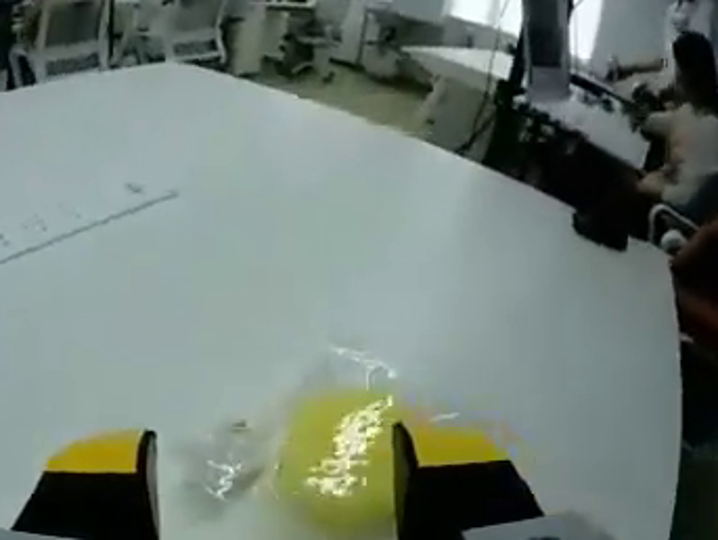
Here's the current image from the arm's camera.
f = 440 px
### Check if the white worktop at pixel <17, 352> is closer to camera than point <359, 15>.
yes

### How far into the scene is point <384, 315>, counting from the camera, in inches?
14.4 inches

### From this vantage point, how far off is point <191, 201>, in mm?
442 millimeters

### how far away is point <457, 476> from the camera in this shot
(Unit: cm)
8.5 centimeters

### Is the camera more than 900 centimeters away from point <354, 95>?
no

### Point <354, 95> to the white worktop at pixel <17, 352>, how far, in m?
4.215 meters

